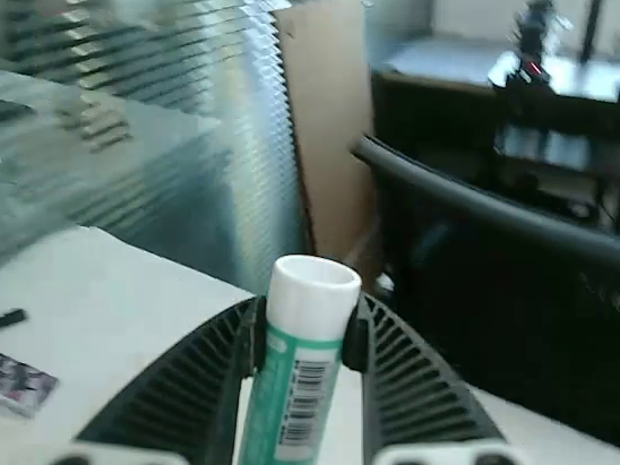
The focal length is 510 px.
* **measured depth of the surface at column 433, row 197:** 19.9 in
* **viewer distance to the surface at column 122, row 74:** 32.3 in
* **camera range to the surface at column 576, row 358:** 23.7 in
